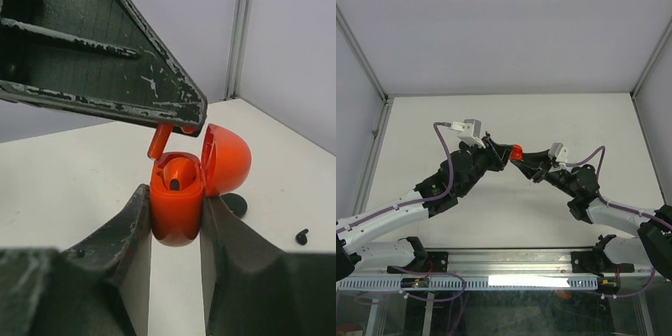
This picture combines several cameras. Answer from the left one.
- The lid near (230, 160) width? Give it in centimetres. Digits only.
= 2.0
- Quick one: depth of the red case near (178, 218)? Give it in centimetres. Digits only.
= 12.0
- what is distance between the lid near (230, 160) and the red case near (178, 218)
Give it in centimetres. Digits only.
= 2.8
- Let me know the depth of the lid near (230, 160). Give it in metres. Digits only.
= 0.120
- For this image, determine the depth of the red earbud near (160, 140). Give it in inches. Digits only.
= 5.4
